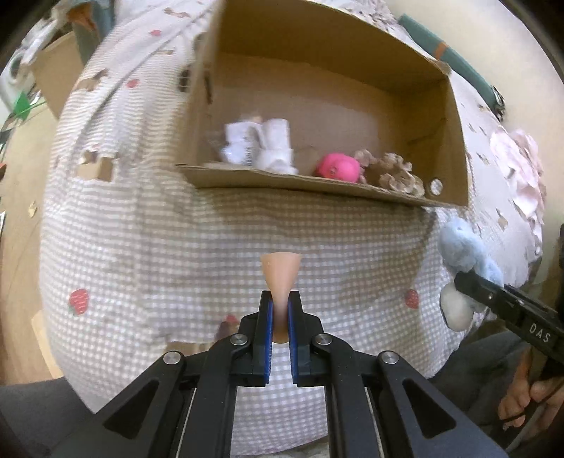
Input: Could you estimate how far the spot at (397, 258) is from the camera?
A) 7.4 cm
B) 12.5 cm
C) 21.2 cm
Output: C
Input: Range to the blue plush at (462, 246)?
A) 5.5 cm
B) 1.1 cm
C) 12.0 cm
D) 2.5 cm
Output: C
Input: Could you estimate how far the spot at (348, 371) is from the camera?
A) 6.0 cm
B) 3.6 cm
Output: A
Input: How far away does the spot at (289, 170) sit from the point where this was shot?
A) 17.2 cm
B) 8.5 cm
Output: A
Input: I'd like to know the distance between the label at (248, 154) and the blue plush at (462, 246).
A) 20.3 cm
B) 30.5 cm
C) 13.5 cm
Output: A
Input: What's the range from the camera to the bright pink rounded toy at (338, 167)?
A) 27.8 cm
B) 19.8 cm
Output: B
Input: How far is the bright pink rounded toy at (338, 167) from the checked bedspread at (169, 254)?
A) 17.1 cm
B) 29.3 cm
Output: A
